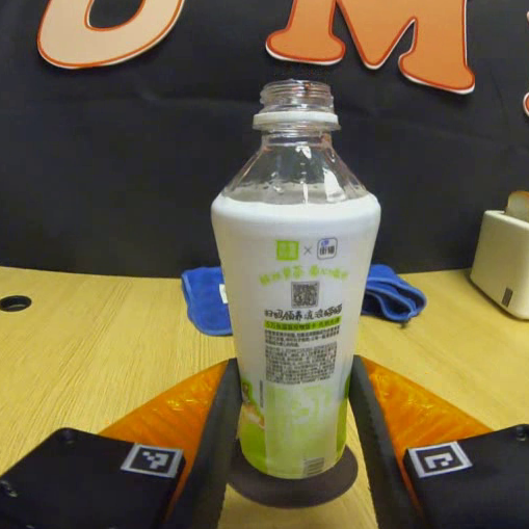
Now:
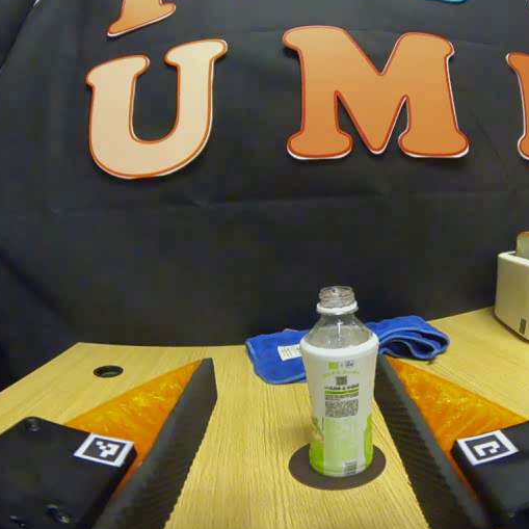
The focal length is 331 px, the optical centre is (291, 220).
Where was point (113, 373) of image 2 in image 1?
[20, 306]
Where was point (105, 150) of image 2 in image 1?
[52, 38]
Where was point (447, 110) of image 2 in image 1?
[457, 44]
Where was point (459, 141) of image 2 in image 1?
[466, 77]
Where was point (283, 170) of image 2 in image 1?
[255, 70]
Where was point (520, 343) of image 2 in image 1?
[501, 317]
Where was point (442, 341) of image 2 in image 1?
[418, 300]
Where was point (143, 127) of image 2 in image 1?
[102, 15]
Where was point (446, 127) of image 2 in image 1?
[454, 59]
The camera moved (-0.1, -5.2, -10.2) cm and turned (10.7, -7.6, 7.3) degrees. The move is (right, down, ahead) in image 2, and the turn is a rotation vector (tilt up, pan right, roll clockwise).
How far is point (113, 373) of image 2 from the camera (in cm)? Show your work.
Match in image 1: (20, 306)
Lens distortion: too large to triangulate
Estimated depth ≈ 43.6 cm
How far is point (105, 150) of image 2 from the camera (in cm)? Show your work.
Match in image 1: (52, 38)
Lens distortion: too large to triangulate
Estimated depth ≈ 54.9 cm
